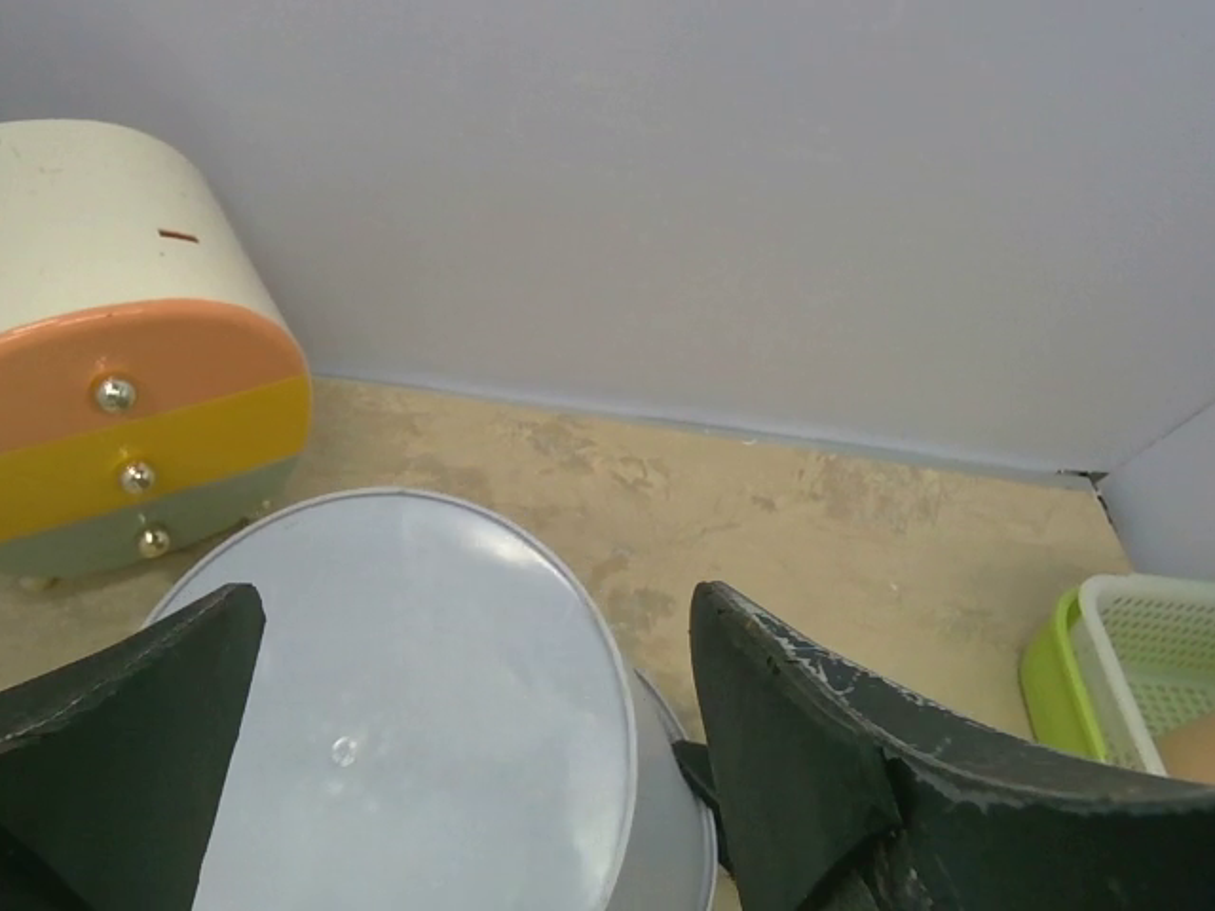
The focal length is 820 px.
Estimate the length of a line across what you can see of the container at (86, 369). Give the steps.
Actual size ≈ 27.7 cm
Edges: (47, 119), (117, 564)
Size in the image = √((117 - 47)² + (564 - 119)²) = 450 px
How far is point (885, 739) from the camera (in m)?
0.08
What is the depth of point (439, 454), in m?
0.71
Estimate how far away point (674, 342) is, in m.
0.72
